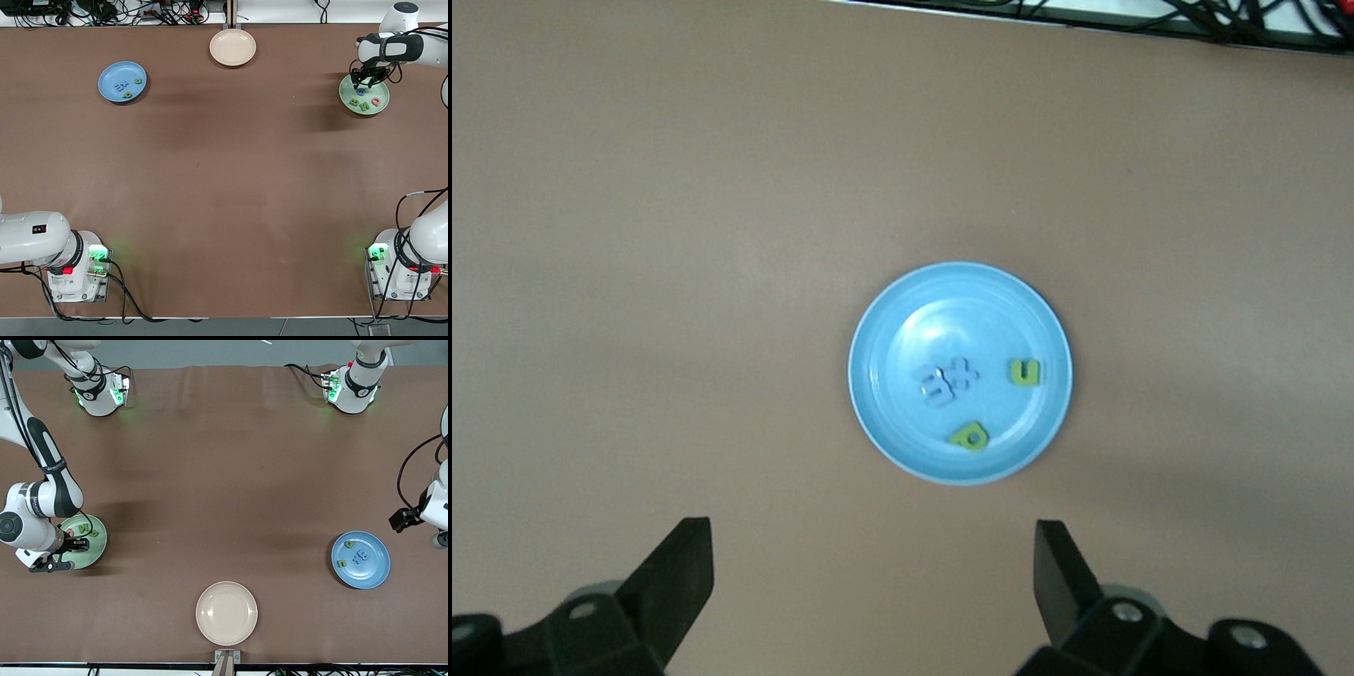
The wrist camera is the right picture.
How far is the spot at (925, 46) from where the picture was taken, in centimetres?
50.7 centimetres
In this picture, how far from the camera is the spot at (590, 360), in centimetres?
57.0 centimetres
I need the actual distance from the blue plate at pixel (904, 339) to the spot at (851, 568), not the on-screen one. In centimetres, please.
23.3 centimetres
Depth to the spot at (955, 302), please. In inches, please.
19.9 inches
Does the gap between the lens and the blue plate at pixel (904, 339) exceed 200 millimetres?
Yes
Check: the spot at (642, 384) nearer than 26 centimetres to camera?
No
